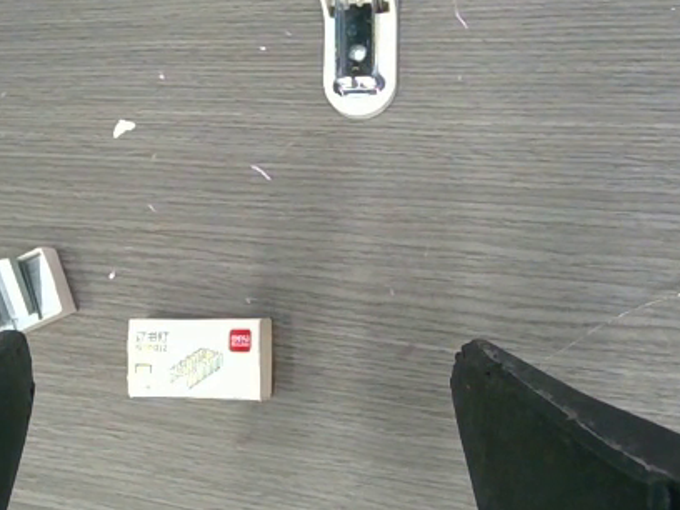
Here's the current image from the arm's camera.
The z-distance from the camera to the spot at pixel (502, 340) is 10.6 in.
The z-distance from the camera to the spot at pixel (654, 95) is 10.5 in.
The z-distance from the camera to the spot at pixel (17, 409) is 5.2 in.
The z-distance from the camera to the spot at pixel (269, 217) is 11.2 in.
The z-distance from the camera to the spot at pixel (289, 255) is 11.1 in.
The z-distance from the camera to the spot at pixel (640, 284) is 10.3 in.
